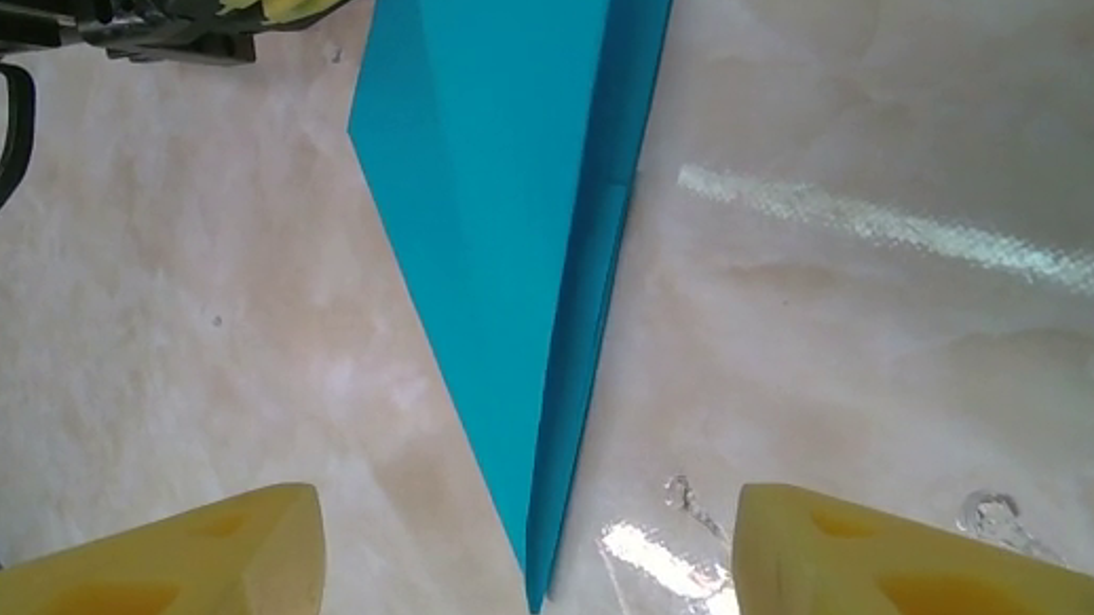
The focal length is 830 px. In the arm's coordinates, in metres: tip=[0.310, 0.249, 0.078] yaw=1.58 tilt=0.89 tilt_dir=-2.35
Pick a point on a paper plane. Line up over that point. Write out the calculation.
Paper plane: pixel (526, 75)
Spot straight below the gripper: (788, 448)
Offset right in the picture: about -0.042 m
Offset up in the picture: about 0.072 m
Picture right, in the arm's axes = (cos(yaw), sin(yaw)) = (cos(1.58), sin(1.58)) = (-0.009, 1.000)
Picture up, in the arm's axes = (-sin(yaw), cos(yaw)) = (-1.000, -0.009)
Move = offset right * picture right + offset up * picture up = -0.042 * (-0.009, 1.000) + 0.072 * (-1.000, -0.009) = (-0.072, -0.043) m
Target = tip + move = (0.310, 0.249) + (-0.072, -0.043) = (0.238, 0.206) m
Length of the move = sqrt((-0.072)^2 + (-0.043)^2) = 0.084 m
Lined up before moving (within 0.02 m)? 0.084 >= 0.02, so no
